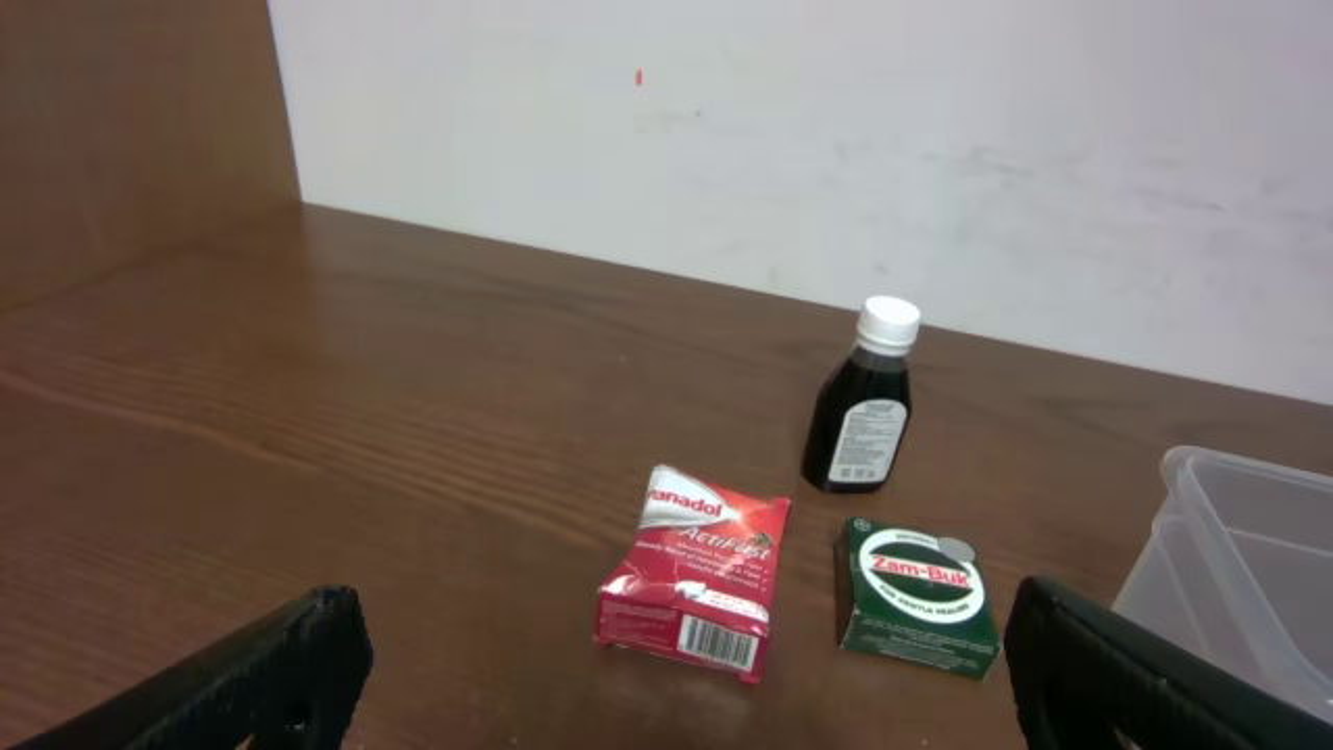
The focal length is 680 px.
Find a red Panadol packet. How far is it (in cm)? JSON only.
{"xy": [688, 592], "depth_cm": 26.7}
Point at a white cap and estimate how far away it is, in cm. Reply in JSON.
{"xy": [890, 315], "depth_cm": 33.6}
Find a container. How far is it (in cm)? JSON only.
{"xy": [1229, 586], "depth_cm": 21.5}
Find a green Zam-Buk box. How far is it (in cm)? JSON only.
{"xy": [913, 607], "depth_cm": 28.6}
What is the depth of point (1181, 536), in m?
0.256
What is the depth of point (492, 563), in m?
0.318
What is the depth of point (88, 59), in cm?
48.7
